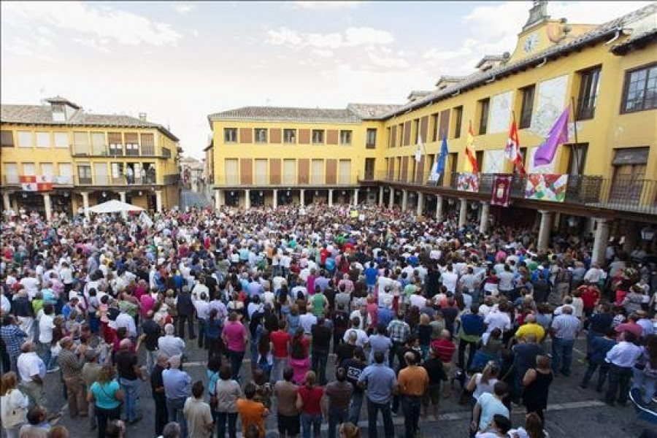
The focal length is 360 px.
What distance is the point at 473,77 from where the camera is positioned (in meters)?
22.6

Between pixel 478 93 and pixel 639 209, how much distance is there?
1234cm

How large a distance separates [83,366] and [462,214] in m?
19.6

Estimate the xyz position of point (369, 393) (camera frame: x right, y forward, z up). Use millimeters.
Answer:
(613, 5406, -2597)

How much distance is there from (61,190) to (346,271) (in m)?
29.8

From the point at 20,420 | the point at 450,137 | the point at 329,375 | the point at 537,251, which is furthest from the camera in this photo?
the point at 450,137

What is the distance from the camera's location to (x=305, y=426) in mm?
5320

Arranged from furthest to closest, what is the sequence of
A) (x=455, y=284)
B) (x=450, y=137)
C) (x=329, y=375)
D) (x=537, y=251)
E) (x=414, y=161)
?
(x=414, y=161) > (x=450, y=137) > (x=537, y=251) > (x=455, y=284) > (x=329, y=375)

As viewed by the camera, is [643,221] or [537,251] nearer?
[643,221]

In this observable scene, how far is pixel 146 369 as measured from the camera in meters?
7.62

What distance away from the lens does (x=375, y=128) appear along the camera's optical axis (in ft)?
117

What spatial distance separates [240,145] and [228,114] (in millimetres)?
2857

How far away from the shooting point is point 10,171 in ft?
95.7

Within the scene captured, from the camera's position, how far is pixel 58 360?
5781 millimetres

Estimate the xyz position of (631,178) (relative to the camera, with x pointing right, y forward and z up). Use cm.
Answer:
(1068, 1284, 143)

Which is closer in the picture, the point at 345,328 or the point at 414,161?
the point at 345,328

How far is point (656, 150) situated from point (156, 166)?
33.2m

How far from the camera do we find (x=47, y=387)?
281 inches

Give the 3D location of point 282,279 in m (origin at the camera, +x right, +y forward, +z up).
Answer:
(-1.18, 9.45, -1.56)

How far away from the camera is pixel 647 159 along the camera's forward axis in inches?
480

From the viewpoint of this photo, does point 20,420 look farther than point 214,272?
No

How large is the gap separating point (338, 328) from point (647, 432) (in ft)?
15.9

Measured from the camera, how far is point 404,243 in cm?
1480
